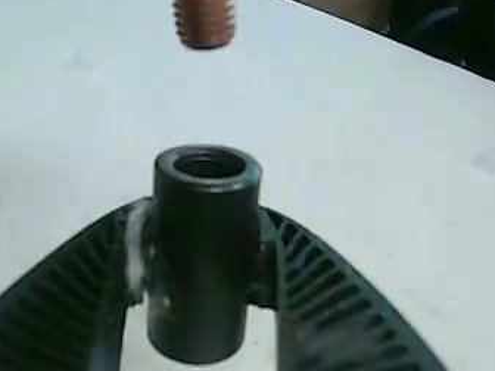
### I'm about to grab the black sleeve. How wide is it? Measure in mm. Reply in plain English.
To fit around the black sleeve, the fingers should spread 23 mm.

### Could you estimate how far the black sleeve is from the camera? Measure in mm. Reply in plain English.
As far as I can tell, the black sleeve is 122 mm from the camera.

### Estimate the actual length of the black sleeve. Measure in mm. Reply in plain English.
The longest visible dimension of the black sleeve is 43 mm.

